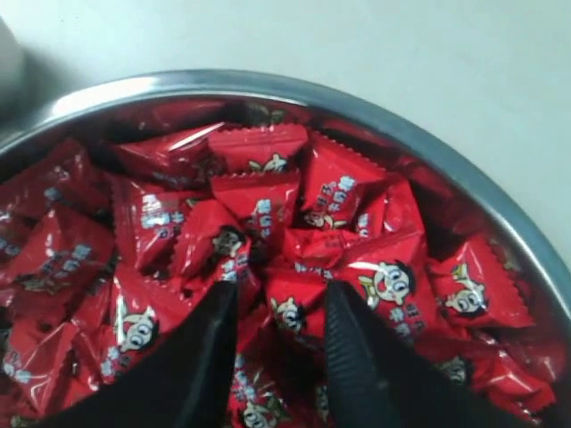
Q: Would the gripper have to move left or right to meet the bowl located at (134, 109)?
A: left
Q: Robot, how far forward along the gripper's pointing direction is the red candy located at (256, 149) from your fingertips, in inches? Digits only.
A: 1.2
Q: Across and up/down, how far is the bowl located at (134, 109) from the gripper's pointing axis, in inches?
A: 1.8 left, then 1.9 up
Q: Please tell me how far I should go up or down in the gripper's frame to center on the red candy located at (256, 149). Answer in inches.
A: 1.5 up
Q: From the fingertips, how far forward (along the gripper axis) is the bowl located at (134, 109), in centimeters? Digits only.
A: 3.7
